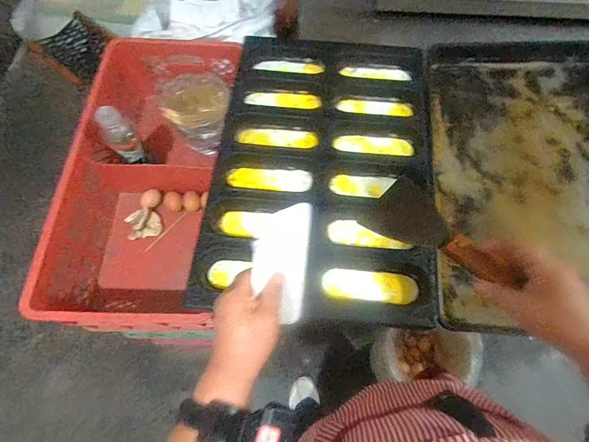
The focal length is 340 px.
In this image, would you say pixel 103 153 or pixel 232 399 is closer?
pixel 232 399

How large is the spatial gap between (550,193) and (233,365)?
65.0 centimetres

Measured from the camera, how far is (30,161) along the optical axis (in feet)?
6.109

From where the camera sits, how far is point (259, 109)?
0.739 meters

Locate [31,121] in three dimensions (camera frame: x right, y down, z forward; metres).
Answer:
(-1.332, -0.508, 1.870)

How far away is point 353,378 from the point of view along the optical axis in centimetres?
119.6

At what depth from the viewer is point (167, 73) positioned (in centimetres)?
92.2

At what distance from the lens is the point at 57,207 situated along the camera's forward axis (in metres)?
0.684

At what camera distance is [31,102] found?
1879mm

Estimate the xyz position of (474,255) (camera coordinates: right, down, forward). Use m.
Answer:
(0.193, 0.037, 0.354)

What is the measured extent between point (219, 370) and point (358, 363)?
994mm

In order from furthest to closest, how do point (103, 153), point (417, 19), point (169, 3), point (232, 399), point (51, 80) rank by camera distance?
1. point (51, 80)
2. point (169, 3)
3. point (417, 19)
4. point (103, 153)
5. point (232, 399)

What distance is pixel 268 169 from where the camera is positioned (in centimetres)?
68.3

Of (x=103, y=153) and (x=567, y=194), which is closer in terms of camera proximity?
(x=567, y=194)

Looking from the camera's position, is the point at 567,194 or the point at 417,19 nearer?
the point at 567,194

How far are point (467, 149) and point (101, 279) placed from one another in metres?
0.849

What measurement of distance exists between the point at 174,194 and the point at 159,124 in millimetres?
220

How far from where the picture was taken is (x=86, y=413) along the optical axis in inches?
48.02

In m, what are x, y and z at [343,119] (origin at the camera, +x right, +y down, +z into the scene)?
(0.104, -0.213, 0.716)

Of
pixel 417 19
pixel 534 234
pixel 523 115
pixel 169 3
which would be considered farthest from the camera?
pixel 169 3

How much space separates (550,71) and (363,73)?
15.58 inches

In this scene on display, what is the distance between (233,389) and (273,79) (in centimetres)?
64.1

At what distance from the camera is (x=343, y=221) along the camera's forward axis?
62.2 centimetres
